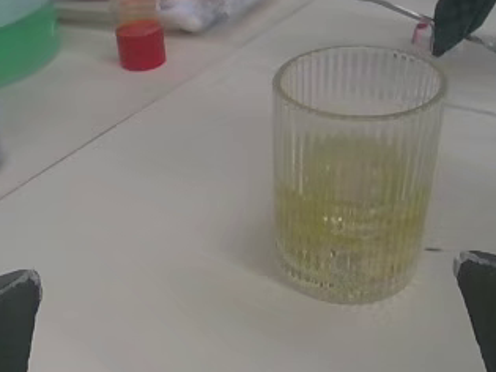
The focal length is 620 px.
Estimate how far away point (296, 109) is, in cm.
23.5
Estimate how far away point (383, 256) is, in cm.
26.7
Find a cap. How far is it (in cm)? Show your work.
Location: (140, 40)
Edges: (138, 21), (144, 69)
Span in the image = √((144 − 138)² + (69 − 21)²) = 48 px
Physical span ≈ 3.7 cm
Depth = focal length × physical span ÷ span in the image = 620 × 3.7 ÷ 48 = 47.8 cm
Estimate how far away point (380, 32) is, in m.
0.502
